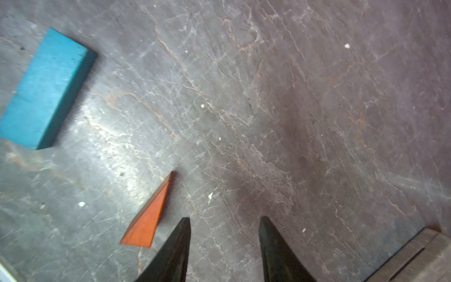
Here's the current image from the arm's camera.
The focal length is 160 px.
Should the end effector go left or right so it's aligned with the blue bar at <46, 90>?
left
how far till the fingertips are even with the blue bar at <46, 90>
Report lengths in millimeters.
66
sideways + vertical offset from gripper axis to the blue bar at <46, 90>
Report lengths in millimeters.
144 left, 63 up
